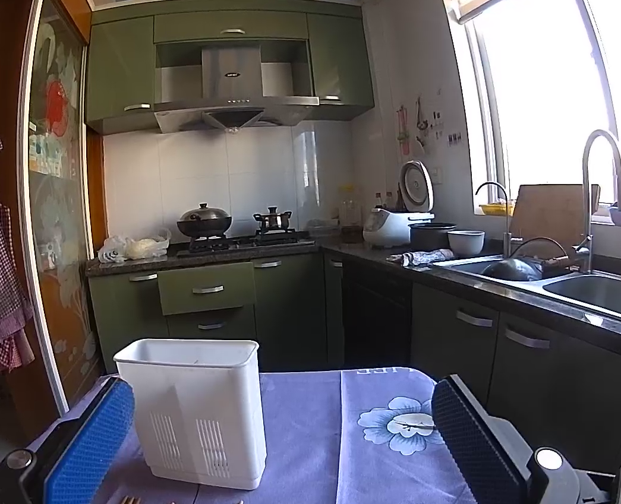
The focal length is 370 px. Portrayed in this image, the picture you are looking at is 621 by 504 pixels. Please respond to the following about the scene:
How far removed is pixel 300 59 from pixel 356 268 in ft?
4.97

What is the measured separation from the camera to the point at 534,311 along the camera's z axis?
645 millimetres

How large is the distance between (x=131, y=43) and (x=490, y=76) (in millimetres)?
1969

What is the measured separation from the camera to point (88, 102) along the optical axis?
5.615ft

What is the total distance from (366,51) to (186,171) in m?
1.44

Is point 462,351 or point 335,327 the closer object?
point 462,351

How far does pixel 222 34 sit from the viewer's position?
6.176 ft

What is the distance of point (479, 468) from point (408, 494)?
30.8 cm

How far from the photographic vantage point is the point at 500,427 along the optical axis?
3.02 inches

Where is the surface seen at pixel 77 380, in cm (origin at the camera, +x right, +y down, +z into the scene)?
(-106.0, 57.8, 135.3)

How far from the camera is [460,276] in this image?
96.4cm

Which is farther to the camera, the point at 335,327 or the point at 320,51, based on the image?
the point at 320,51

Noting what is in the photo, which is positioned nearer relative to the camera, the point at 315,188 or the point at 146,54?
the point at 146,54

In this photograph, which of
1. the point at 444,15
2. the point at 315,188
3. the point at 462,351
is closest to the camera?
the point at 462,351

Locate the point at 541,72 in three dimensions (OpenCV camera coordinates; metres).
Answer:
(0.980, -0.768, 1.175)

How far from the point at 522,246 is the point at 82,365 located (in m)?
1.96

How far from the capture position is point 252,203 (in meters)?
2.43

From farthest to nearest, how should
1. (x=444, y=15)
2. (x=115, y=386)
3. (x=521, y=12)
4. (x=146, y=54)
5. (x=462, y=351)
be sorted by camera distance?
(x=146, y=54), (x=444, y=15), (x=521, y=12), (x=462, y=351), (x=115, y=386)

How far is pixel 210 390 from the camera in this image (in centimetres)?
30.5

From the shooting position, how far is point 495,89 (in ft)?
4.79

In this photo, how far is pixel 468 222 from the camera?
5.345ft

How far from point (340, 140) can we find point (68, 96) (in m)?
1.83

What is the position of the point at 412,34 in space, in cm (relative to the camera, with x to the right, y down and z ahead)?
(60.5, -125.5, 178.6)
